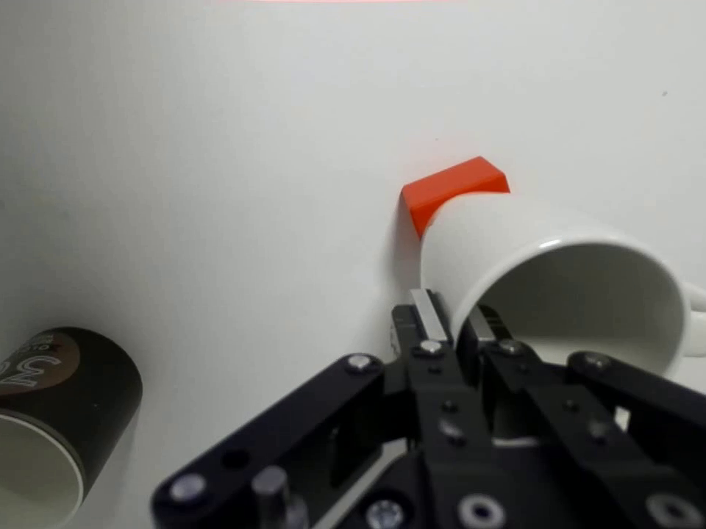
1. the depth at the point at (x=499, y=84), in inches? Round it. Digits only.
11
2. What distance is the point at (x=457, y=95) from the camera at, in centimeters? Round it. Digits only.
28
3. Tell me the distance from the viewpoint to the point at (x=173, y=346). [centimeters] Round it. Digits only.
34
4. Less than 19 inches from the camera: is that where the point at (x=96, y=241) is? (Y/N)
Y
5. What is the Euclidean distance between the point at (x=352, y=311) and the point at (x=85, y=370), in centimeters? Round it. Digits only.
17
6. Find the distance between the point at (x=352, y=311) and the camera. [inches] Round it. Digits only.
13
